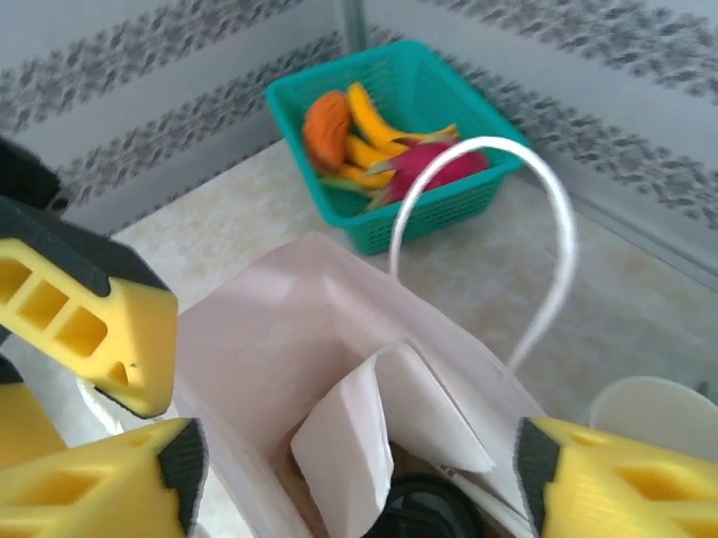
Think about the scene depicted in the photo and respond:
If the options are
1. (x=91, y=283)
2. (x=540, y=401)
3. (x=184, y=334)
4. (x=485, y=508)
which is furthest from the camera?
(x=540, y=401)

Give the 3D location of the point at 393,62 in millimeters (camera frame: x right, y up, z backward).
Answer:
(56, 347, -719)

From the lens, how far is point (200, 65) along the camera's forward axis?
670 millimetres

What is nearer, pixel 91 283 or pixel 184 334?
pixel 91 283

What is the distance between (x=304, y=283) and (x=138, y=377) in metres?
0.163

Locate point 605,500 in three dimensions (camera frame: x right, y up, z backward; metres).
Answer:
(0.035, -0.033, -0.063)

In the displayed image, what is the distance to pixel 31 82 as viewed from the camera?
0.551 meters

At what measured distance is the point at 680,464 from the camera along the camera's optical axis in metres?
0.069

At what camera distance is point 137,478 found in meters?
0.068

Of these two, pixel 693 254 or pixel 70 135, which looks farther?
pixel 70 135

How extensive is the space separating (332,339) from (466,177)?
271mm

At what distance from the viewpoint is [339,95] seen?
2.213ft

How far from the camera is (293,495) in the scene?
0.403 metres

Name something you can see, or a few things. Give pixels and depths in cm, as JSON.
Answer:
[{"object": "takeout coffee", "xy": [424, 507], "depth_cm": 29.3}]

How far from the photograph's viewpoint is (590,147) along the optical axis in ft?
1.863

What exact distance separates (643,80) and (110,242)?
1.795ft

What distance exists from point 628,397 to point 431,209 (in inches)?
12.01

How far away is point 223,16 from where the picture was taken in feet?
2.133
